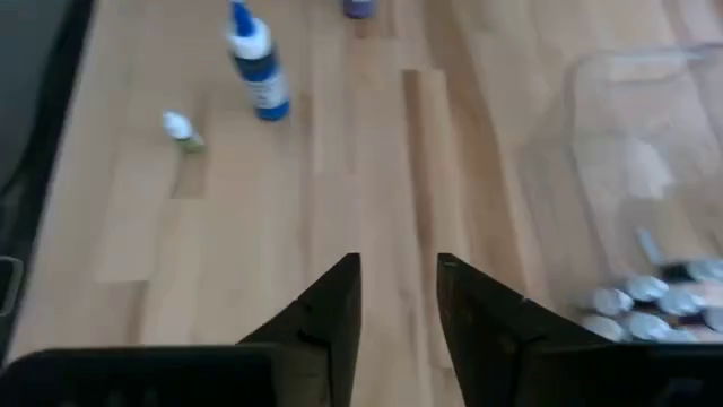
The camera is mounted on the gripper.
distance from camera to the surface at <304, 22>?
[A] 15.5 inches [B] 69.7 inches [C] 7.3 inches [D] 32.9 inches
[A] 15.5 inches

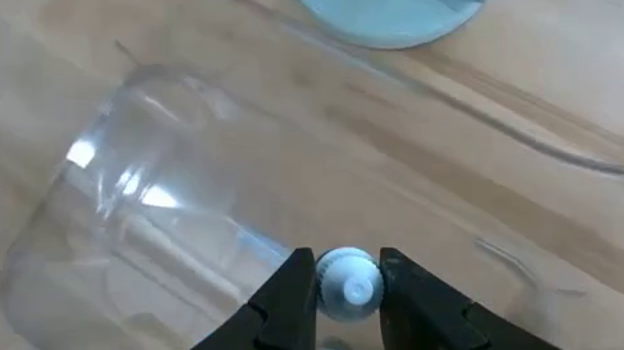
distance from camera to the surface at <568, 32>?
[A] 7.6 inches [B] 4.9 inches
[A] 7.6 inches

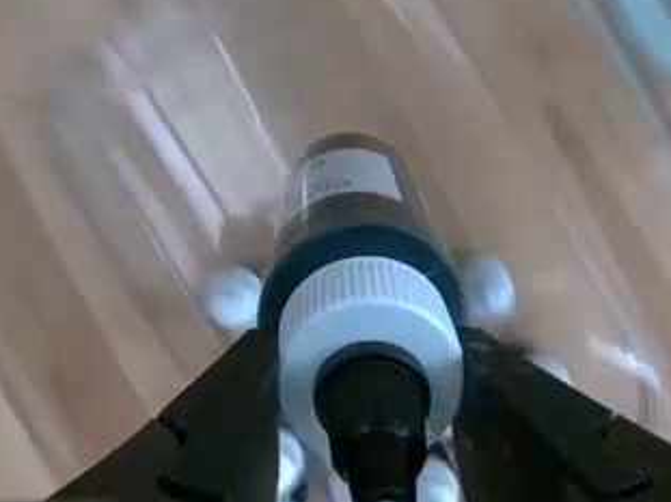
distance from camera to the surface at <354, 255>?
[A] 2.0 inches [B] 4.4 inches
[B] 4.4 inches

